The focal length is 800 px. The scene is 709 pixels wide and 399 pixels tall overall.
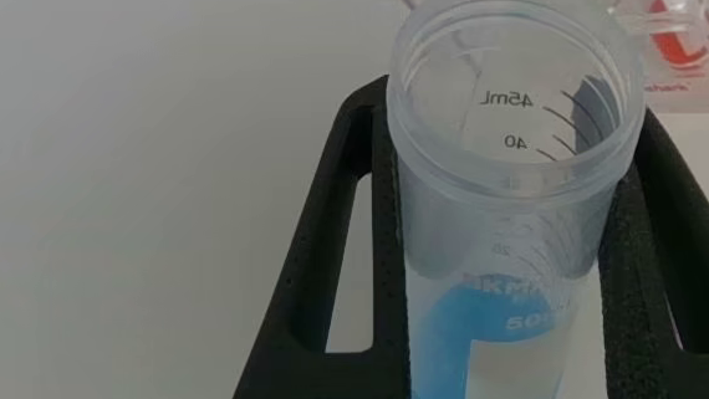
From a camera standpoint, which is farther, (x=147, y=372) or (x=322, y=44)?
(x=322, y=44)

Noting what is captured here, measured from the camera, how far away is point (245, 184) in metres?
0.406

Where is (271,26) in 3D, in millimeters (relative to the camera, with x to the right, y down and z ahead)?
(-41, -88, 408)

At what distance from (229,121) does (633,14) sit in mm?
200

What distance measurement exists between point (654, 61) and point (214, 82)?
21.5 centimetres

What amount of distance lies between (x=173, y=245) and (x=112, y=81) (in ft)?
0.261

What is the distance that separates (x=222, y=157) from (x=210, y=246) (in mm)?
43

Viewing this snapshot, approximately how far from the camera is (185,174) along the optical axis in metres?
0.380

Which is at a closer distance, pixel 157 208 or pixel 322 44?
pixel 157 208

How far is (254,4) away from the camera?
39.7 cm

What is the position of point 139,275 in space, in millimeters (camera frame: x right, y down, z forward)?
(-93, 33, 366)

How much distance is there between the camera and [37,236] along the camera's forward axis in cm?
33.1

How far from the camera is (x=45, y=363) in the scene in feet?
1.104

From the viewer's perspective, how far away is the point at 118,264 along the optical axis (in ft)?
1.173

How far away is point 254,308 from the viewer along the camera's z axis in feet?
1.363

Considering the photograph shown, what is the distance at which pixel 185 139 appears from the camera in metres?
0.378
